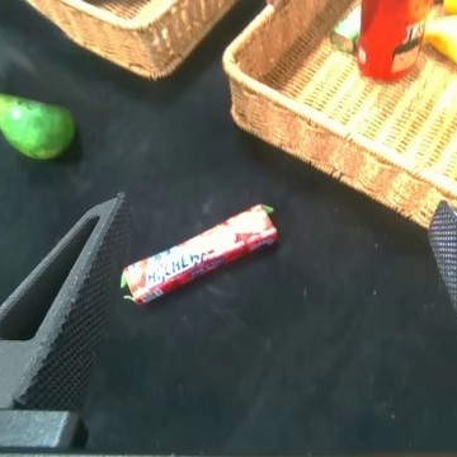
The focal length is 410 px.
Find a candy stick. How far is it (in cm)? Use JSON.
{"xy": [199, 254], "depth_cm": 33.1}
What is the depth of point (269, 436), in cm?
29.2
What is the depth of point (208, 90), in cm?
42.7
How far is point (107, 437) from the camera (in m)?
0.30
